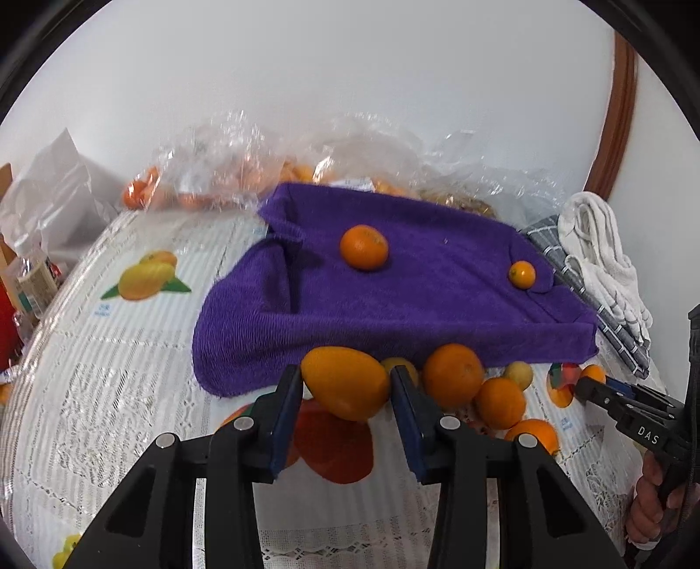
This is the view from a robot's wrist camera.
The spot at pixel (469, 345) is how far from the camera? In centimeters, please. 16.1 centimeters.
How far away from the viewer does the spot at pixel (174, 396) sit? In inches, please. 4.9 inches.
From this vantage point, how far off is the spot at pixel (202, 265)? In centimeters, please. 20.4 centimeters.
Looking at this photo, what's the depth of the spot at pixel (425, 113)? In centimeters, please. 34.3 centimeters.
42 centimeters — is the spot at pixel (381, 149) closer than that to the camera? Yes.
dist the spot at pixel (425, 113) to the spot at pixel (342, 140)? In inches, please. 6.6 inches.
